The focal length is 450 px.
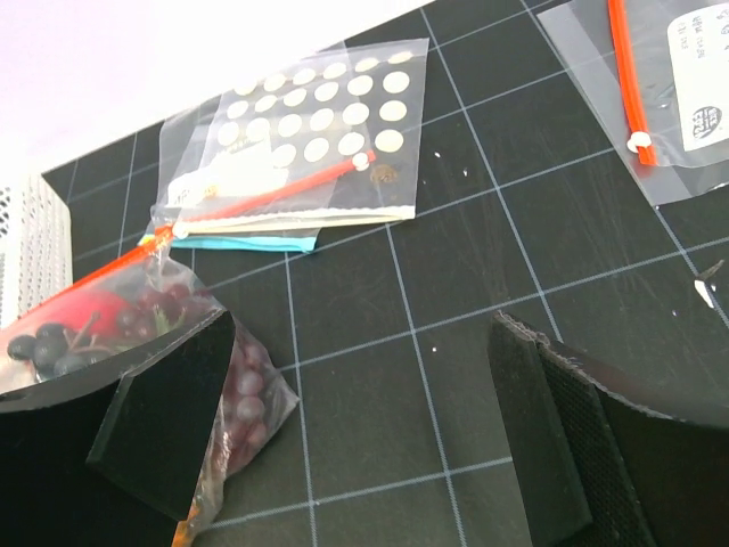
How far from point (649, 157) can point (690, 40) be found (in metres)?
0.12

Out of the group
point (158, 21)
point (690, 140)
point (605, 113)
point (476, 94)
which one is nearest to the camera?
point (690, 140)

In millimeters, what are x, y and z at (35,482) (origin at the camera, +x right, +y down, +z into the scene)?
(-47, 30, 63)

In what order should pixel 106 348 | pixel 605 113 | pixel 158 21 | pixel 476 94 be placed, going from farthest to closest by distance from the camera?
pixel 158 21
pixel 476 94
pixel 605 113
pixel 106 348

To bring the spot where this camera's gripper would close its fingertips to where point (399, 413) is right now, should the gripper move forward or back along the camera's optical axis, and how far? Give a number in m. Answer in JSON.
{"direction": "forward", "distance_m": 0.188}

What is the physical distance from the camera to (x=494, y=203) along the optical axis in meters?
0.39

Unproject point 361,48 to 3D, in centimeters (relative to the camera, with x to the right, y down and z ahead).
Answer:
(-0.6, -27.4, 54.1)

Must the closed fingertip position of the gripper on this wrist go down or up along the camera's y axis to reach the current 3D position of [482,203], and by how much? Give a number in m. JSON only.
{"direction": "up", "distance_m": 0.080}

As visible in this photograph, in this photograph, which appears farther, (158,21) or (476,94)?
(158,21)

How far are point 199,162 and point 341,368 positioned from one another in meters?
0.33

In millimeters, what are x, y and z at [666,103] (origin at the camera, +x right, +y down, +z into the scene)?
(257, -145, 377)

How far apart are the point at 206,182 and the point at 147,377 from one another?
1.532 feet

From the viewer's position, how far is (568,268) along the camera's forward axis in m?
0.34

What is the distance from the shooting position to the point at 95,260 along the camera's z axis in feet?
1.74

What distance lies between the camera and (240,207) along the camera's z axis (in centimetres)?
48.2

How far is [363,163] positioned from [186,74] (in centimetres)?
32.3

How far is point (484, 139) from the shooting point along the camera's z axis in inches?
16.82

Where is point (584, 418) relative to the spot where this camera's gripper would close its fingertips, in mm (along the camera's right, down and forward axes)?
(44, 9, -66)

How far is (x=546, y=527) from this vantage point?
9.8 cm

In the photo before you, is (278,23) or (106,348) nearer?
(106,348)

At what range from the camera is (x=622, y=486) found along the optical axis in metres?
0.07

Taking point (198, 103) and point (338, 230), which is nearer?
point (338, 230)

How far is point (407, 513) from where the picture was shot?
305mm

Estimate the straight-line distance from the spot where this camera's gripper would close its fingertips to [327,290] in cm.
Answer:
26.0

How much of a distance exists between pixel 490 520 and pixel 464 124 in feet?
1.13

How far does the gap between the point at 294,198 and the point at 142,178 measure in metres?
0.24

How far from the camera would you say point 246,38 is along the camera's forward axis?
57.2cm
